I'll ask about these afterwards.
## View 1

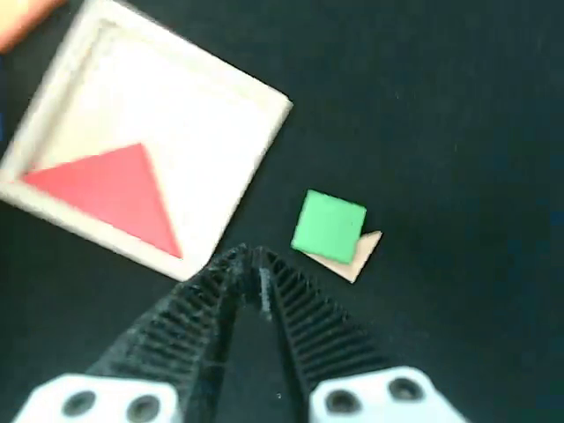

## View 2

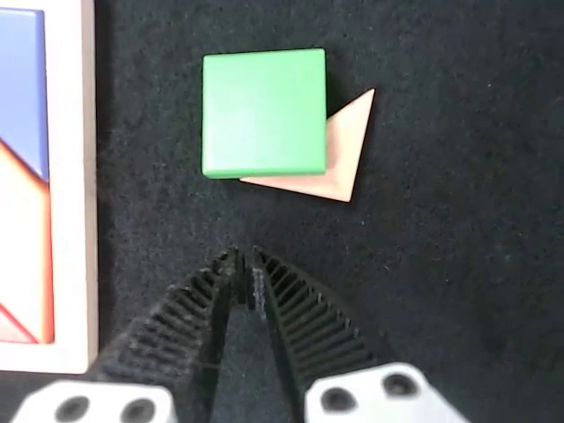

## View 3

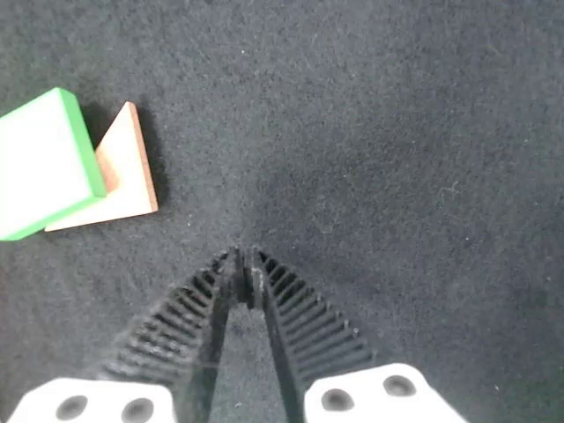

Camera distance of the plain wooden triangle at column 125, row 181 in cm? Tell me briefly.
Roughly 12.2 cm from the viewpoint.

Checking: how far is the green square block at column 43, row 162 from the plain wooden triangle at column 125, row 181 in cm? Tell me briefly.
They're about 2.2 cm apart.

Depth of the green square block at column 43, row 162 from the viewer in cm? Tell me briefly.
Depth: 11.5 cm.

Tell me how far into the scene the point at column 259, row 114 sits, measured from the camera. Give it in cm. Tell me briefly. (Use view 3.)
Roughly 12.8 cm.

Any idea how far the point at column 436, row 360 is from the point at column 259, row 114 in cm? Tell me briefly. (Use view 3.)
They're about 10.1 cm apart.

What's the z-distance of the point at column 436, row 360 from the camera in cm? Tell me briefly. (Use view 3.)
That's 13.5 cm.

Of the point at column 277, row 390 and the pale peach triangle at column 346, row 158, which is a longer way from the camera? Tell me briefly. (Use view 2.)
That would be the point at column 277, row 390.

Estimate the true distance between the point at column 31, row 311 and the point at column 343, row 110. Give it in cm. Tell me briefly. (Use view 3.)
Around 12.4 cm, point to point.

